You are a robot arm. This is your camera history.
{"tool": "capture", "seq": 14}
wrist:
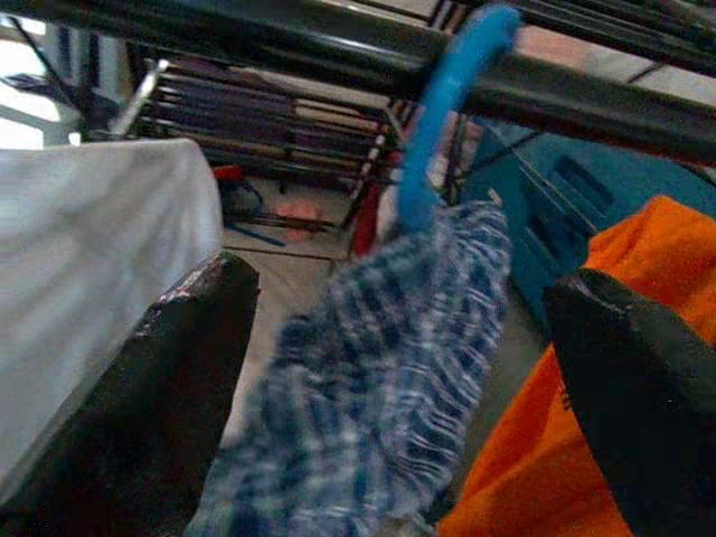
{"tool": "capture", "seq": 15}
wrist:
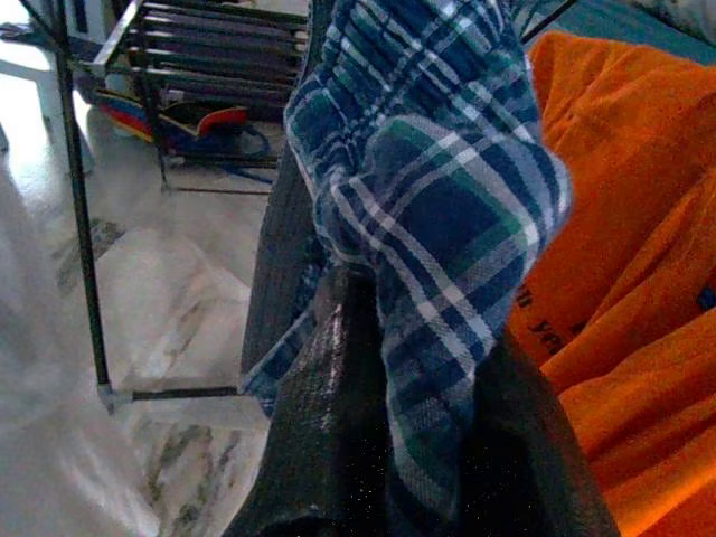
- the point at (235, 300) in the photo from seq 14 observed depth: 3.4 in
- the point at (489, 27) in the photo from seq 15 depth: 3.0 in
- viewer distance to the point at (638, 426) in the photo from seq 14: 2.7 in
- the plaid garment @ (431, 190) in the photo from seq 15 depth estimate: 2.3 in
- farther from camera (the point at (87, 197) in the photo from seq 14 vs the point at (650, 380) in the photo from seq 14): the point at (87, 197) in the photo from seq 14
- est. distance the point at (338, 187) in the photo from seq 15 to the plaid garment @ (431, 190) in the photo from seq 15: 0.8 in
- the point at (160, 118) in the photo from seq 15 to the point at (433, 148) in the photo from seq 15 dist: 49.7 in
